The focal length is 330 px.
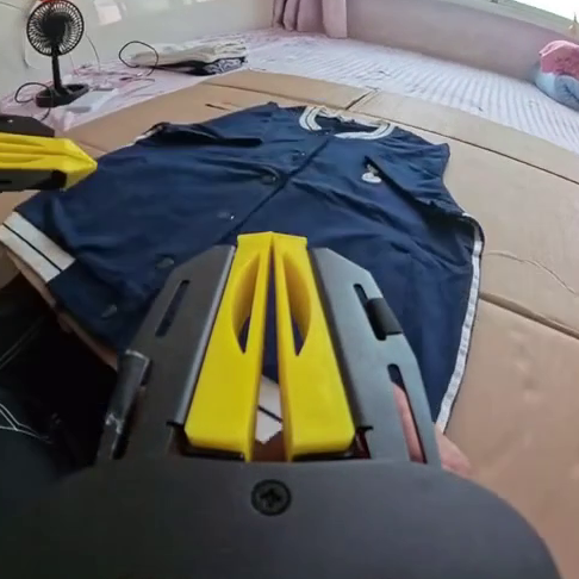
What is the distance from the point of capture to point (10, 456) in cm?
27.6

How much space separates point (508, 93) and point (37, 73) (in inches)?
112.98

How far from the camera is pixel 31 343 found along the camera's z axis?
0.418 metres

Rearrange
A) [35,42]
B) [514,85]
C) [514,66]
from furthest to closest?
[514,66], [514,85], [35,42]

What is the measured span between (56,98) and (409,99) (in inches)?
58.99

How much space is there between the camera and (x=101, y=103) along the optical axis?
107.5cm

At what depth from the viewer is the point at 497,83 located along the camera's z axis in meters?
1.886

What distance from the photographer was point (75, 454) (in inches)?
14.31

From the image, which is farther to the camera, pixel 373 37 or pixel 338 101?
pixel 373 37

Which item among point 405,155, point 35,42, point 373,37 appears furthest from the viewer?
point 373,37

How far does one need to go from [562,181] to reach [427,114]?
1.735ft

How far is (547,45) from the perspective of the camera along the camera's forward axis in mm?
1755

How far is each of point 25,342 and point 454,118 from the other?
4.543 ft

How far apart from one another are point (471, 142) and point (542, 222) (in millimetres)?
421

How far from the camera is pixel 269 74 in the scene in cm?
136.4

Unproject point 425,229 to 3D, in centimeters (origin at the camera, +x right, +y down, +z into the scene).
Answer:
(24.2, -10.1, 55.9)

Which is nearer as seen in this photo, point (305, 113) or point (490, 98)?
point (305, 113)

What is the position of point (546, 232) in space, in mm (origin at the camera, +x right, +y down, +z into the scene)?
(551, -101, 591)

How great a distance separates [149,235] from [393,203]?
44.7cm

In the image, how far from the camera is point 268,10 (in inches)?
101.77

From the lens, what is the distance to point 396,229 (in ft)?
1.819

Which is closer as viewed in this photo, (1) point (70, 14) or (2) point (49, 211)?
(2) point (49, 211)

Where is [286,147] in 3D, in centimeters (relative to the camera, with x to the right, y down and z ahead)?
(-0.5, -33.5, 74.5)
